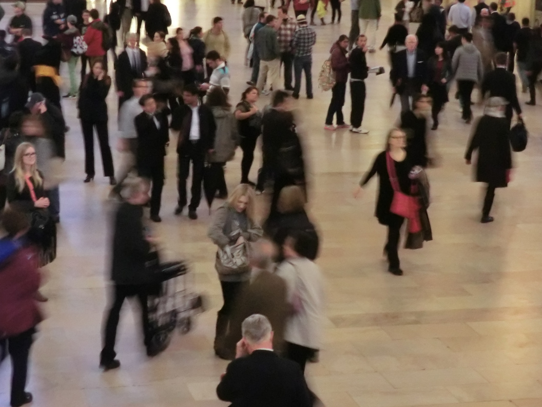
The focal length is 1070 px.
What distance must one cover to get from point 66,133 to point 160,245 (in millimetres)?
5644

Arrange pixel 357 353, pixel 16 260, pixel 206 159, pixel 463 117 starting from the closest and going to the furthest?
1. pixel 16 260
2. pixel 357 353
3. pixel 206 159
4. pixel 463 117

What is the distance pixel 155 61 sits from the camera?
1481 centimetres

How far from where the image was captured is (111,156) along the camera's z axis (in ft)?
42.1

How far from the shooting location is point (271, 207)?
9.57 m

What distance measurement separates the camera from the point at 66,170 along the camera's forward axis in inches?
537

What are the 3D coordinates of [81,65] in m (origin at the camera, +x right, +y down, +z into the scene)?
(-3.39, -2.48, 19.12)

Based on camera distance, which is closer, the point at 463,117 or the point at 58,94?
the point at 58,94

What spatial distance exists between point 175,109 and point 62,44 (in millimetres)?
4258

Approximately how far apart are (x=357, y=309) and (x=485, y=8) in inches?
507

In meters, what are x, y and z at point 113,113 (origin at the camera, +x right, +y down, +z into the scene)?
(-2.55, -1.46, 17.31)

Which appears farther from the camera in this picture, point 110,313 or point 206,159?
point 206,159

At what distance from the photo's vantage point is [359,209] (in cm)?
1237

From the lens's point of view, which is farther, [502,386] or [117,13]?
[117,13]

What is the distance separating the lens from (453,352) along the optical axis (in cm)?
842

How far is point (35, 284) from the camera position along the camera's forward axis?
6905 mm

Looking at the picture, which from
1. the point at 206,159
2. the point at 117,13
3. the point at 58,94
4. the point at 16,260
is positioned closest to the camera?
the point at 16,260

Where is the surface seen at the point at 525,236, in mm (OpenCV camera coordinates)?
(2725, 354, 11461)

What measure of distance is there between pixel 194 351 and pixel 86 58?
1088cm

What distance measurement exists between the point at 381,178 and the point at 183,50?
6.09 m

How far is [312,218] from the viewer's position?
39.1ft

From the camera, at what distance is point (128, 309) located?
29.9ft

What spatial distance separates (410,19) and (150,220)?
595 inches
